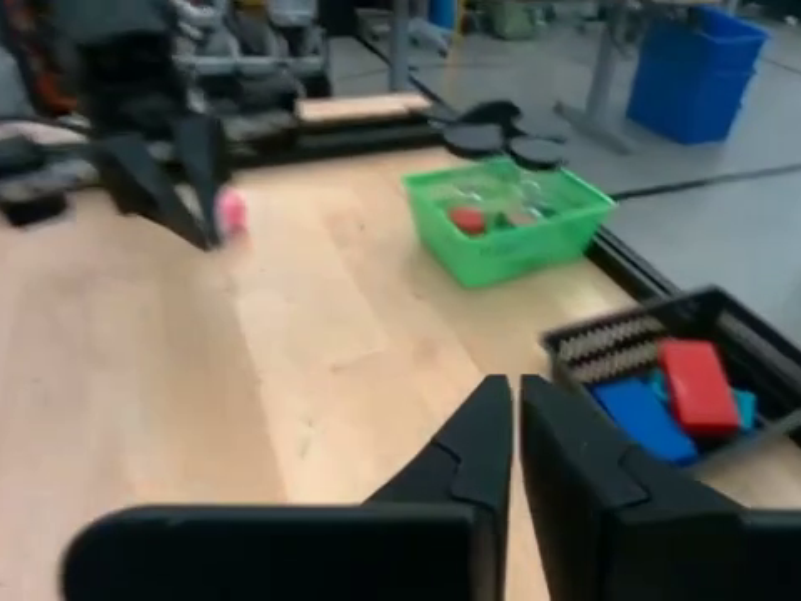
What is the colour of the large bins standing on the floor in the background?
The large bins on the floor are blue.
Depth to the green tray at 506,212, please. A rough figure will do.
Somewhere near 471 mm.
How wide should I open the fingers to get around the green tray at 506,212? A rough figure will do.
Probably around 98 mm.
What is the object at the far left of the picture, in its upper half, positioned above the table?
A black robotic arm
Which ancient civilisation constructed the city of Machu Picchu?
Machu Picchu was constructed by the Inca civilisation.
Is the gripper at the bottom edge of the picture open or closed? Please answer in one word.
Closed
